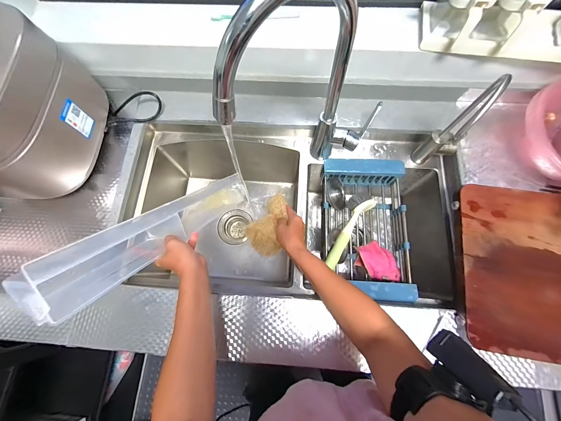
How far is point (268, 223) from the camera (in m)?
0.511
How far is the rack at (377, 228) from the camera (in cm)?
58.8
